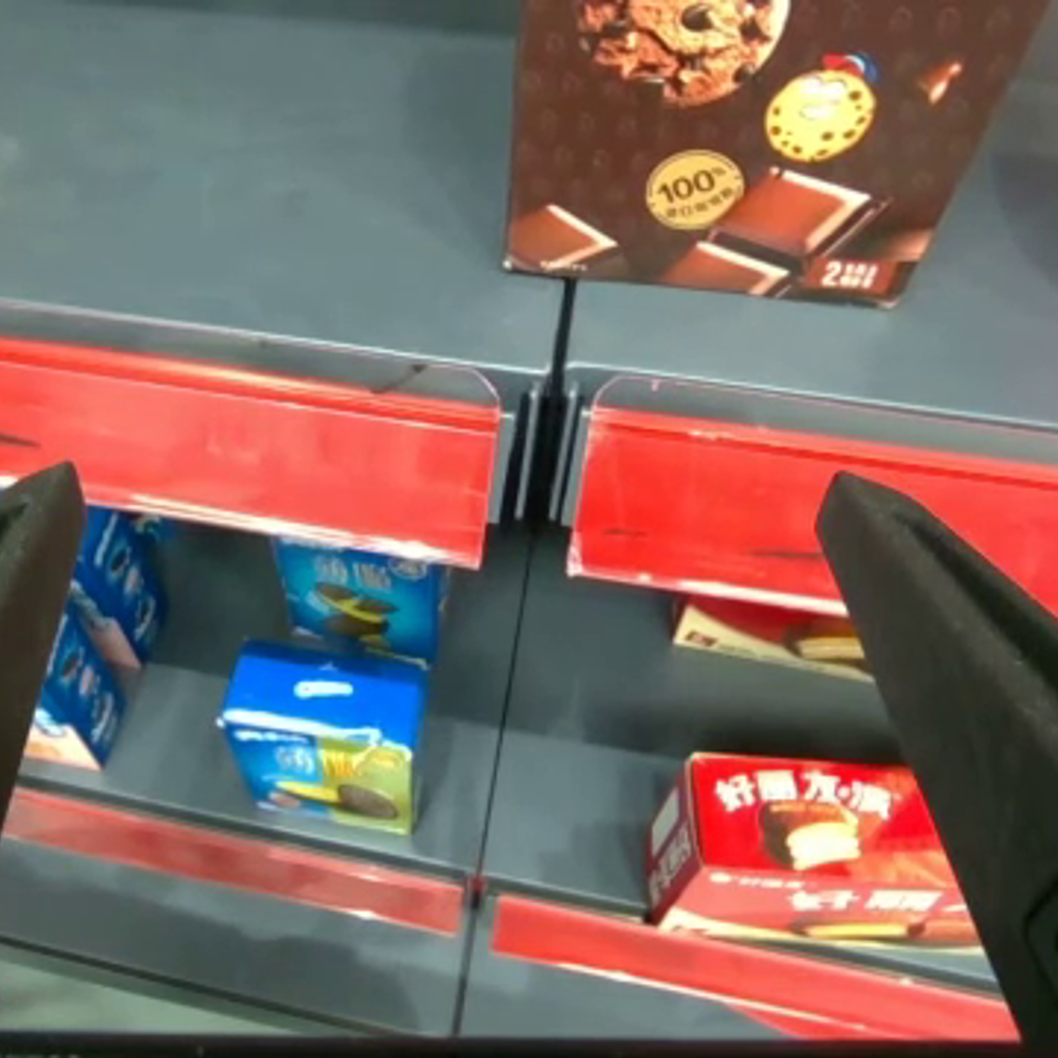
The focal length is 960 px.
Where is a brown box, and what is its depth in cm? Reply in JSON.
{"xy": [750, 130], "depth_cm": 18.9}
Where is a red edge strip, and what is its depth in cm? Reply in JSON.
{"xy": [821, 1000], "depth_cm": 52.8}
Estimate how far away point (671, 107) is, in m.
0.188
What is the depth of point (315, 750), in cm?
48.7
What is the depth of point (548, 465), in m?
0.224
